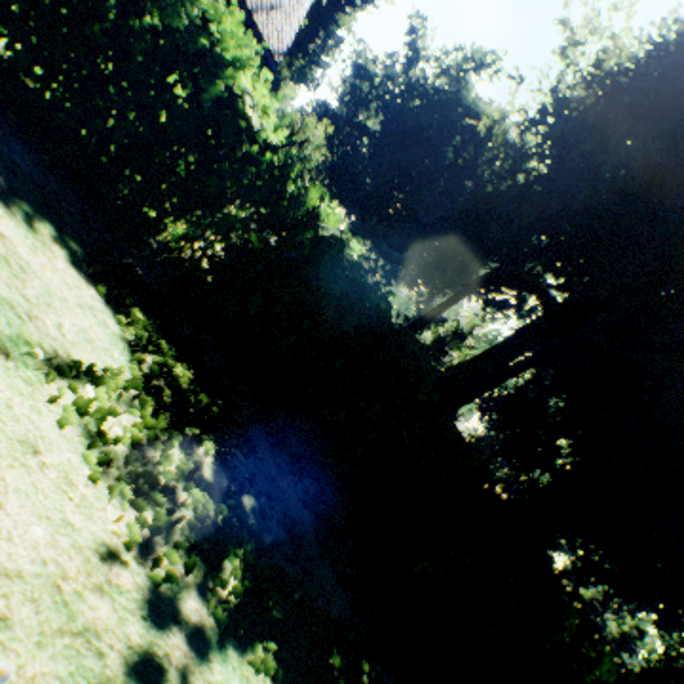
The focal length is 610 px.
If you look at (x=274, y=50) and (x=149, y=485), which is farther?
(x=274, y=50)

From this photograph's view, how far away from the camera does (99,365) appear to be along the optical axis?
4.38 metres

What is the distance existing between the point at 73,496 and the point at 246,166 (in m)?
4.80

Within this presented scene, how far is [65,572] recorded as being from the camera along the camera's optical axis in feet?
8.92

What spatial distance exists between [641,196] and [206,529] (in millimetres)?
32402

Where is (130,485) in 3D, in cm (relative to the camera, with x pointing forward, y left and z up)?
(370, 133, -90)

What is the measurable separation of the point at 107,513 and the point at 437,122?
202 feet

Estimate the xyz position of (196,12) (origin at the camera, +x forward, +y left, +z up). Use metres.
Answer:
(5.72, 1.36, 3.03)

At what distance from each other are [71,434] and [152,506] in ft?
2.47

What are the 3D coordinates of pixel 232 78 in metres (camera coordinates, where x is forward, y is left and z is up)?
(6.53, 1.18, 2.77)

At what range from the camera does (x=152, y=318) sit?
6.26 meters

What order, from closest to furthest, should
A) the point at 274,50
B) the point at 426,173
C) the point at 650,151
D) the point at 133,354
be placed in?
the point at 133,354, the point at 274,50, the point at 650,151, the point at 426,173

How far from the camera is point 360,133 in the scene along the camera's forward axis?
63945mm

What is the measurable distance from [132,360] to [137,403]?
1.66ft

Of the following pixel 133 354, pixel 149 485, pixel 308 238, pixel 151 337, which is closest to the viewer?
pixel 149 485

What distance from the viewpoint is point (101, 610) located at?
2795 millimetres

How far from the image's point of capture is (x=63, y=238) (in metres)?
5.21

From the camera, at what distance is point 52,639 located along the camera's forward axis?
2406 mm

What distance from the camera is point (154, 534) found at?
11.9ft

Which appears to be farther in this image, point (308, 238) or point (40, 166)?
point (308, 238)

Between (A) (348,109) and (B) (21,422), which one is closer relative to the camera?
(B) (21,422)

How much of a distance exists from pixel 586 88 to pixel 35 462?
3949cm

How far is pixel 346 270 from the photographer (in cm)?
880
